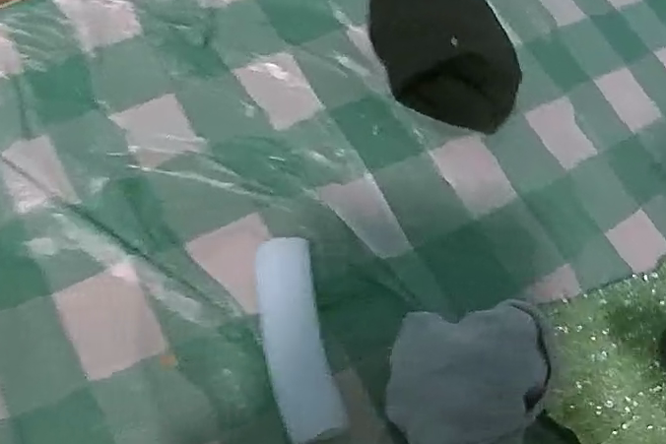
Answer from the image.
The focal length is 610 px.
Q1. Which horizontal direction in the frame leads the pale blue foam roll to the grey balled sock?
A1. right

Q2. In image coordinates, must the grey balled sock move up or down to reach the black rolled cloth @ (x=441, y=51)?
A2. up

Q3. In this photo, would you say the pale blue foam roll is down or up from the black rolled cloth @ (x=441, y=51)?
A3. down

Q4. In the frame, is the black rolled cloth @ (x=441, y=51) to the right or to the left of the pale blue foam roll?
A4. right

Q5. Is the width of the pale blue foam roll under 4 cm? True or false?
A5. true

